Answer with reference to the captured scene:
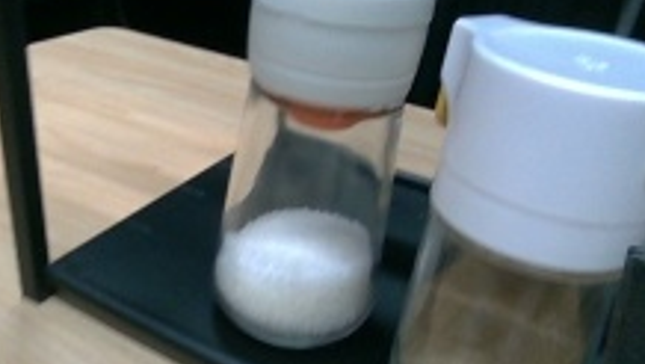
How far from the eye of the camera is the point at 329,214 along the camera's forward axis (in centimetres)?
22.4

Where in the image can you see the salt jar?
(321, 143)

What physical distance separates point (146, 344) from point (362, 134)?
4.86 inches

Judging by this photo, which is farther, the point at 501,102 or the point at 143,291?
the point at 143,291

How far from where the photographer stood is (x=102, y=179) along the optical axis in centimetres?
36.8

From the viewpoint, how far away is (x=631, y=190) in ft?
0.537

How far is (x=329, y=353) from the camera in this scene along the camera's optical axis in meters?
0.251

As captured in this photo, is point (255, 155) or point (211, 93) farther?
point (211, 93)

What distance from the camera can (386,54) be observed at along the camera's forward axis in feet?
0.648

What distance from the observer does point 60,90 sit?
489 mm

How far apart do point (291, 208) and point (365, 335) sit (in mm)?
74

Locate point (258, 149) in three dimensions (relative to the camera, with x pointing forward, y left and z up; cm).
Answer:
(21.8, 2.2, 1.1)

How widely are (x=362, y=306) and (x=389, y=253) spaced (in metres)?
0.074

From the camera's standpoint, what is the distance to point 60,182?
0.359 m

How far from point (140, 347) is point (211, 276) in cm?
4.6

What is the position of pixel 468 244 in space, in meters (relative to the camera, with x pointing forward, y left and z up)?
(0.184, -0.040, -0.017)

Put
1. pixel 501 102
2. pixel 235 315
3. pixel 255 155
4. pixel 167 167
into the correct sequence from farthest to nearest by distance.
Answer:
pixel 167 167, pixel 235 315, pixel 255 155, pixel 501 102

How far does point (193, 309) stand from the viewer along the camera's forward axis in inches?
10.11
